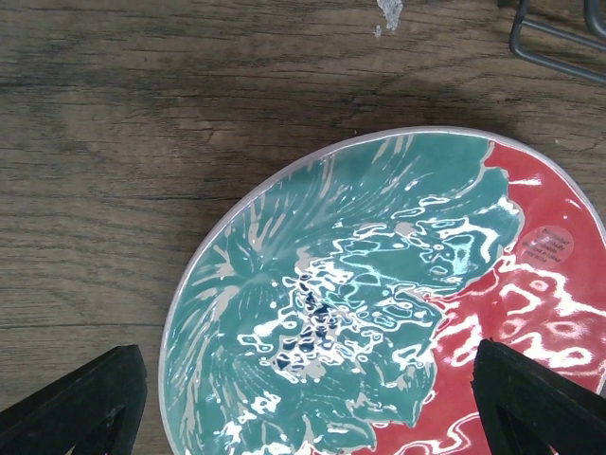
Judging by depth only, is the surface at (513, 281) nearer to the viewer than the surface at (55, 256)? Answer yes or no.
No.
How far away from the viewer does the surface at (363, 16) sit, in m? Number only.
0.148
Where along the depth axis is the surface at (144, 294), counting from the camera, in m? Number only.
0.163
Looking at this photo, what's the depth of the surface at (419, 356), in m? Number only.
0.184
